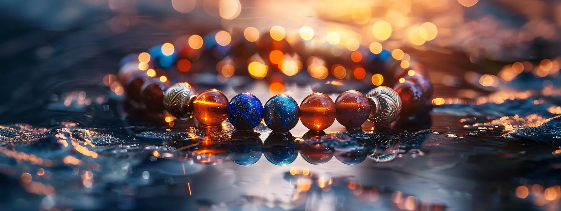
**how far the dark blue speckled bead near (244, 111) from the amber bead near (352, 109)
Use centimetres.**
2.3 centimetres

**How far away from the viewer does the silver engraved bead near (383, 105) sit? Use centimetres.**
13.4 centimetres

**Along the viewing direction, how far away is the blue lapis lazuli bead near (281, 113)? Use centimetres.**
12.7 centimetres

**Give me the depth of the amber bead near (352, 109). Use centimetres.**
12.9 centimetres

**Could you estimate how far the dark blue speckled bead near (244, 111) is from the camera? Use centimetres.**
12.7 centimetres

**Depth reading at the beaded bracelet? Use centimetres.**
12.7 centimetres

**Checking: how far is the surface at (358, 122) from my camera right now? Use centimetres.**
13.1 centimetres

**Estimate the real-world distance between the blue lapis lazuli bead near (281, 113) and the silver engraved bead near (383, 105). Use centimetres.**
2.4 centimetres

